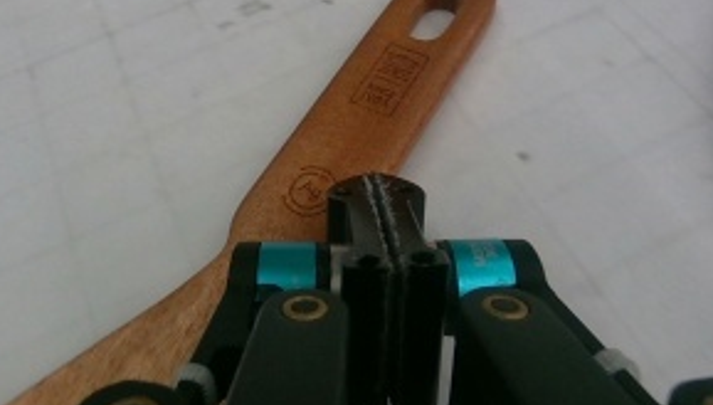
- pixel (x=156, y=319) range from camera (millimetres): 91
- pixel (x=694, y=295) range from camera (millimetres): 104
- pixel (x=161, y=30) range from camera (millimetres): 143
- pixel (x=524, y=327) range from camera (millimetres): 63
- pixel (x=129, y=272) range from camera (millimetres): 110
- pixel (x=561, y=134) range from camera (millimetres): 122
